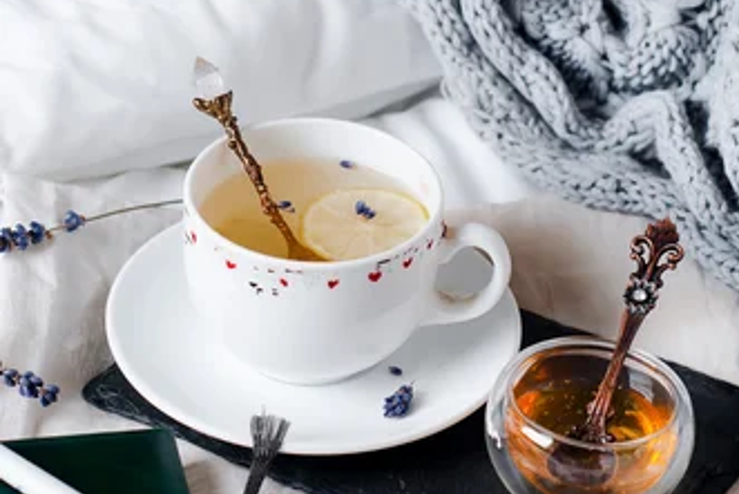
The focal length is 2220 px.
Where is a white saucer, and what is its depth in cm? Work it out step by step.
Position in the image: (311, 410)
Endpoints: (110, 343), (490, 387)
Span in the image = √((490 - 110)² + (387 - 343)²) = 383 px
Real span ≈ 14.5 cm
Depth = focal length · real span / span in the image = 2220 · 14.5 / 383 = 84.0 cm
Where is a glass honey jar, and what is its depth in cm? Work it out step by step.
Position in the image: (579, 463)
Endpoints: (487, 412), (690, 454)
Span in the image = √((690 - 487)² + (454 - 412)²) = 207 px
Real span ≈ 7.5 cm
Depth = focal length · real span / span in the image = 2220 · 7.5 / 207 = 80.4 cm
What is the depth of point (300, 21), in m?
1.023
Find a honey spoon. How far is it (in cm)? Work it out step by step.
Position in the image: (635, 314)
Endpoints: (577, 481), (668, 220)
Span in the image = √((668 - 577)² + (481 - 220)²) = 276 px
Real span ≈ 9.9 cm
Depth = focal length · real span / span in the image = 2220 · 9.9 / 276 = 79.6 cm
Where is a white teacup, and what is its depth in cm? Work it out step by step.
Position in the image: (329, 291)
Endpoints: (186, 267), (510, 267)
Span in the image = 510 - 186 = 324 px
Real span ≈ 12.0 cm
Depth = focal length · real span / span in the image = 2220 · 12.0 / 324 = 82.2 cm
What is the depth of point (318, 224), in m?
0.850
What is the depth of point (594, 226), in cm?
97.2
